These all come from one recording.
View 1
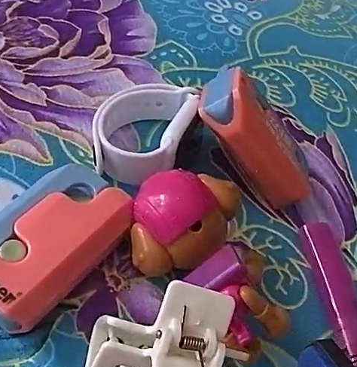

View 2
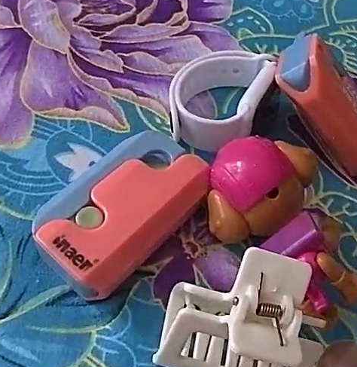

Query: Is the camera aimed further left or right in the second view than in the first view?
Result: left
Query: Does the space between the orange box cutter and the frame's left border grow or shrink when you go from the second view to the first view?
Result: shrink
